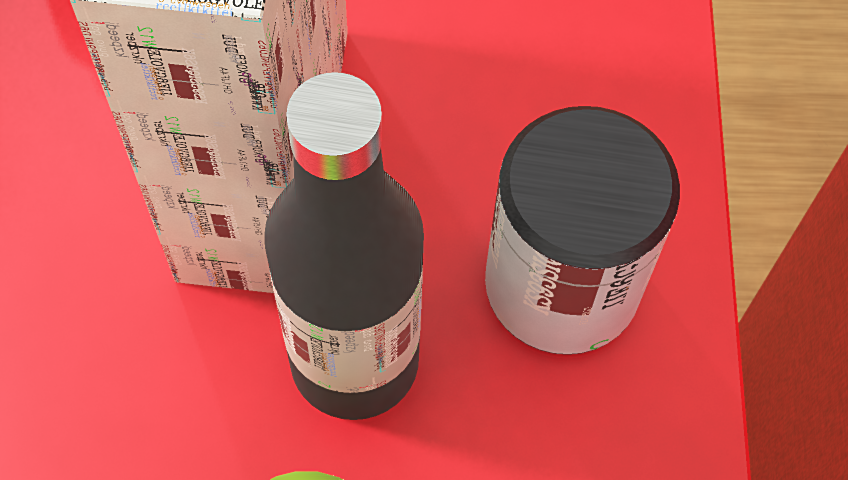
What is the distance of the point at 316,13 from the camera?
0.595 m

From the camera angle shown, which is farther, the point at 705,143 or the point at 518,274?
the point at 705,143

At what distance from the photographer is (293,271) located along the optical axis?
20.39 inches

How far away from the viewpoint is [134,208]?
691mm

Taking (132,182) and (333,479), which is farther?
(132,182)

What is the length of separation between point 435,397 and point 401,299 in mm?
126

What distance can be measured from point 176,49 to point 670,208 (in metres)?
0.212

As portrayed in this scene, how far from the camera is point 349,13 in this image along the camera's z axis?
0.739 meters

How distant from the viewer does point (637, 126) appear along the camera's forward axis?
0.589m

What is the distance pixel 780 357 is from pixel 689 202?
0.615m

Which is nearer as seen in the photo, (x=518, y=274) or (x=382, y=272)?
(x=382, y=272)

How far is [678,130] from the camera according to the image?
0.714 meters

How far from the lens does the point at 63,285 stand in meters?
0.674

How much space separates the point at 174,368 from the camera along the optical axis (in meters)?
0.658

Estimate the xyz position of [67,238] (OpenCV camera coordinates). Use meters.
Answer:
(-0.171, -0.001, 0.684)

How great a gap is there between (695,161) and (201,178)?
10.36 inches

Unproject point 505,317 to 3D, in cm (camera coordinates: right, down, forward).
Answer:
(3.7, 3.6, 65.4)
